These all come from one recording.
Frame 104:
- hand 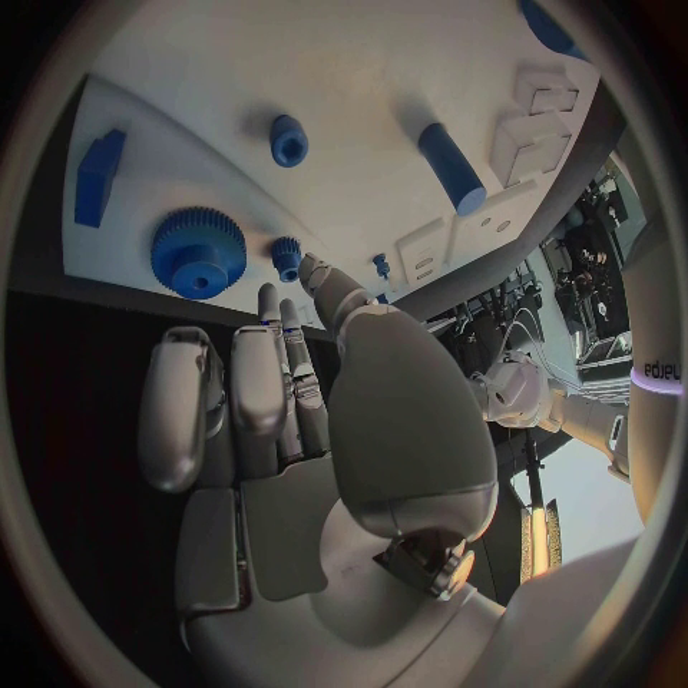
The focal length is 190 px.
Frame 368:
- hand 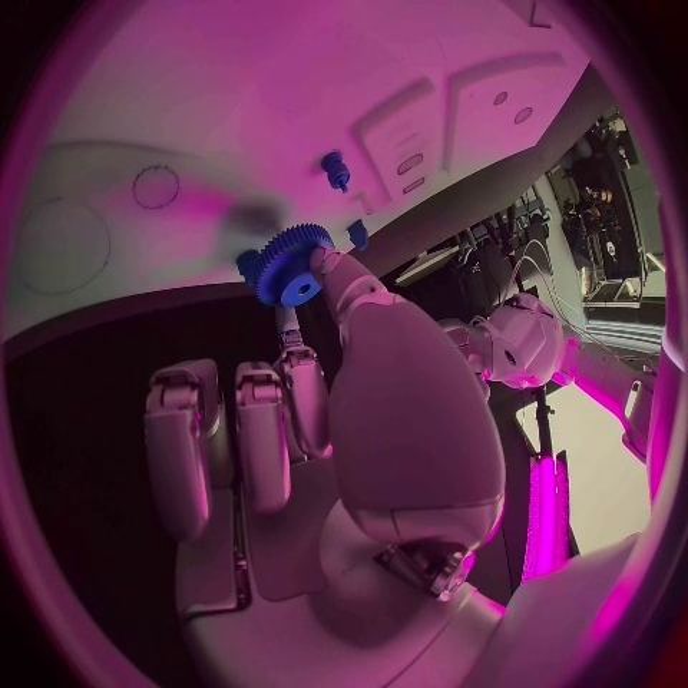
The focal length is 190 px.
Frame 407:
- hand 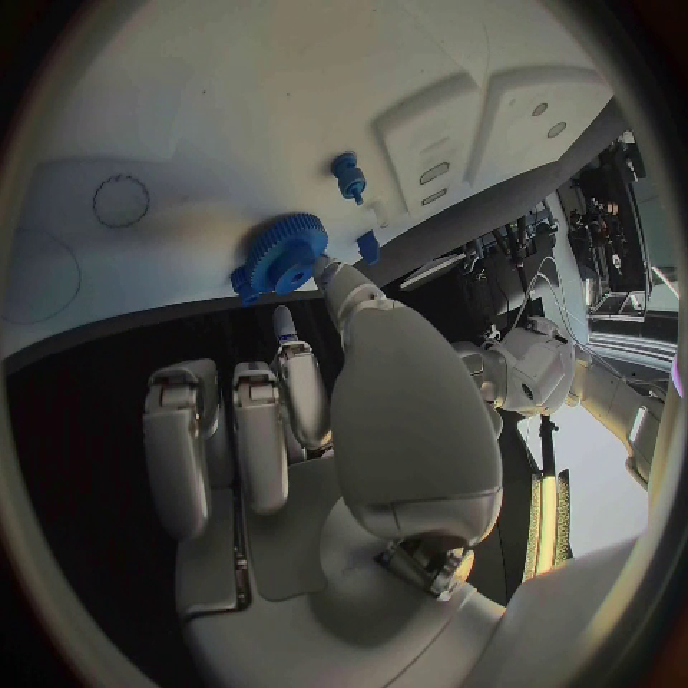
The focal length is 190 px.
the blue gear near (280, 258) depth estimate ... 12 cm
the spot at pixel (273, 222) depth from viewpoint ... 11 cm
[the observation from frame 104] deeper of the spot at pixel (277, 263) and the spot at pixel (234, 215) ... the spot at pixel (277, 263)
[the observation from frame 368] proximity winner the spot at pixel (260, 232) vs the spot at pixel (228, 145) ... the spot at pixel (228, 145)
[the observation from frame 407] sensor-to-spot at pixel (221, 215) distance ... 8 cm
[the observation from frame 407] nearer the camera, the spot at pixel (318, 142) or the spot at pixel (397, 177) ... the spot at pixel (318, 142)
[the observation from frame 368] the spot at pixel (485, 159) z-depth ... 14 cm
